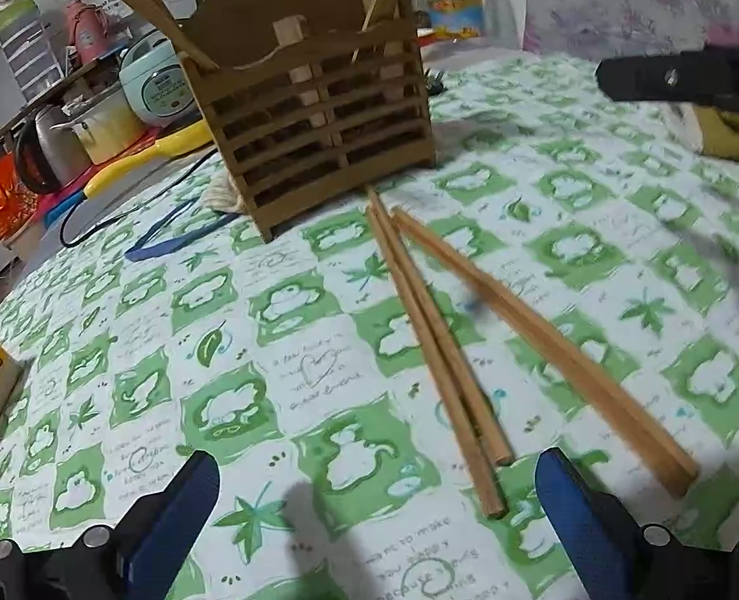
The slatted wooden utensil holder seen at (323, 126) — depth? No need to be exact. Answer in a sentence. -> The estimated depth of the slatted wooden utensil holder seen at (323, 126) from the camera is 0.23 m.
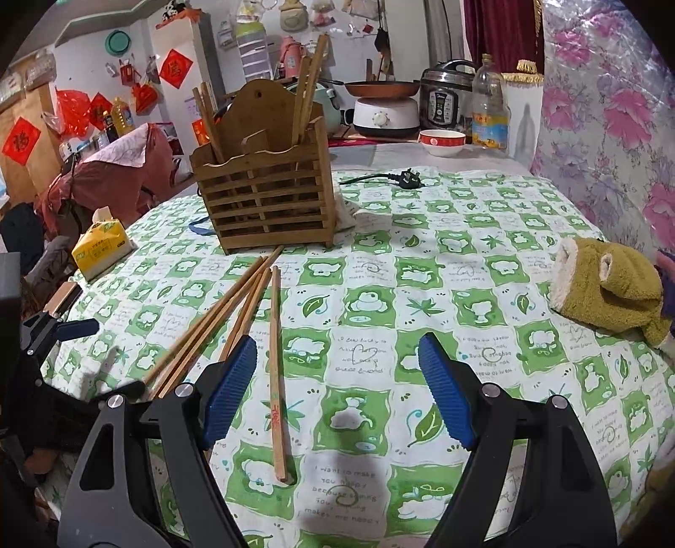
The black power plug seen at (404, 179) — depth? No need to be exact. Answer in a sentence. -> The estimated depth of the black power plug seen at (404, 179) from the camera is 0.40 m.
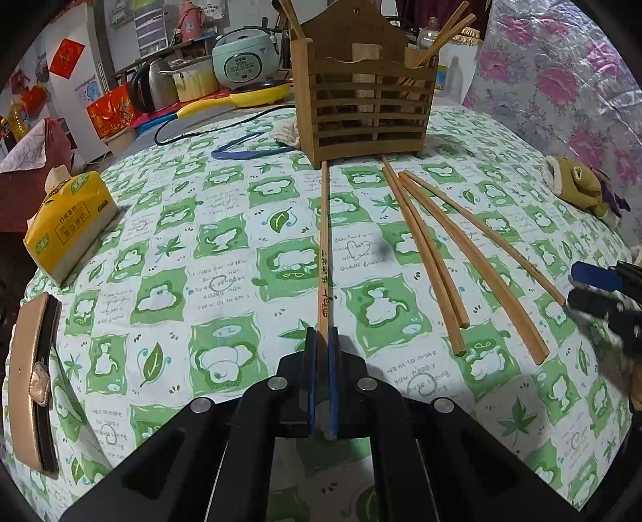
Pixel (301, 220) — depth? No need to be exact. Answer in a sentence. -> The estimated depth of pixel (301, 220) from the camera is 0.19 m.
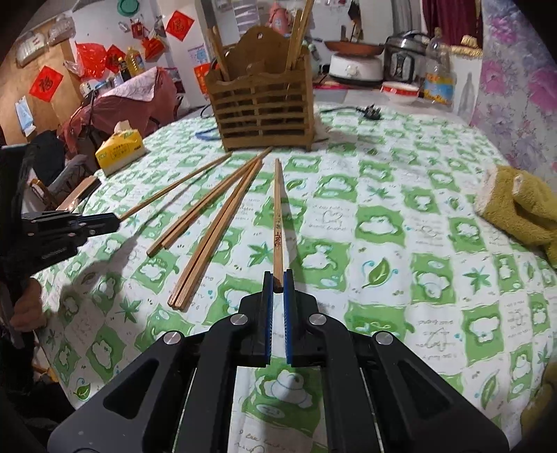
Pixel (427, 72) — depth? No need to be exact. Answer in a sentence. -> The estimated depth of pixel (427, 72) from the camera is 0.44 m.
